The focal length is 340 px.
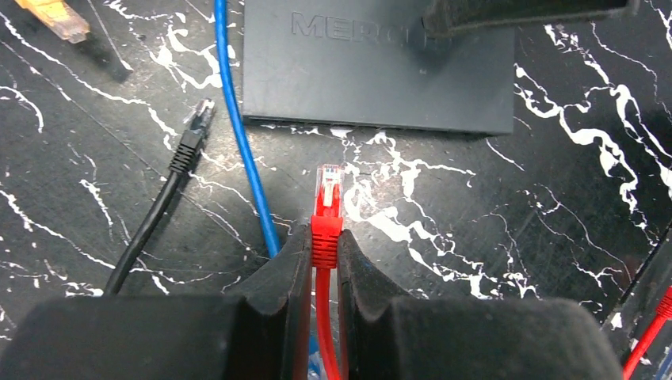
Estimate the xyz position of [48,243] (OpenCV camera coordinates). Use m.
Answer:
(-0.143, 0.026, 0.172)

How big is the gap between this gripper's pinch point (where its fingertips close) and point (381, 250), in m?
0.074

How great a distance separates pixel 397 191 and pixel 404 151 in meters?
0.025

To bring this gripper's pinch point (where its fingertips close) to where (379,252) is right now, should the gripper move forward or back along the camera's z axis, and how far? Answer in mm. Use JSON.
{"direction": "forward", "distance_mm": 63}

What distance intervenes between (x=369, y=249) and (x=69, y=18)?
188 mm

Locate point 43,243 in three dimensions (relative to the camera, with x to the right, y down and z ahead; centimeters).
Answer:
(-14.5, 2.5, 17.2)

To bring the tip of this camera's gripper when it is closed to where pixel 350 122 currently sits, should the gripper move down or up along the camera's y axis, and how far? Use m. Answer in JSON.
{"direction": "up", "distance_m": 0.055}

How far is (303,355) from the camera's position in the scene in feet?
0.318

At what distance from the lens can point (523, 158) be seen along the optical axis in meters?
0.236

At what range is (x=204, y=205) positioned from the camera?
18.9 cm

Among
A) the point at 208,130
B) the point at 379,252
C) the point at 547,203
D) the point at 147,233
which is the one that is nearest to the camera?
the point at 147,233

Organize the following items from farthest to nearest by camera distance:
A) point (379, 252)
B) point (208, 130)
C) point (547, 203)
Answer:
point (547, 203) > point (379, 252) > point (208, 130)

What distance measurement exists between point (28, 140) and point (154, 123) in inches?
2.37

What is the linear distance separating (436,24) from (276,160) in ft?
0.356

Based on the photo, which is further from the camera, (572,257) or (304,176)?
(572,257)

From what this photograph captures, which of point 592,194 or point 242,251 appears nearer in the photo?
point 242,251

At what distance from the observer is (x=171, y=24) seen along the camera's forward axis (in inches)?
7.27

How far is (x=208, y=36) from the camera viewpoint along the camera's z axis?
0.620 feet

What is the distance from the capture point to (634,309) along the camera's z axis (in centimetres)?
26.2

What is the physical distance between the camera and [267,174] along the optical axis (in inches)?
7.75

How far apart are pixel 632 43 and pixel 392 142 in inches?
8.36

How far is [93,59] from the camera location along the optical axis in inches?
6.94

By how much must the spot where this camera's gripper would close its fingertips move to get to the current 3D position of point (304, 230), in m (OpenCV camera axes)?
(-0.008, -0.003, -0.011)

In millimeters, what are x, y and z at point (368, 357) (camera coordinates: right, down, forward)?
(6, 26, 54)

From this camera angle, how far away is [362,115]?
0.599 feet

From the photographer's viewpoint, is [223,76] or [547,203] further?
[547,203]

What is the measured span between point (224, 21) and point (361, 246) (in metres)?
0.150
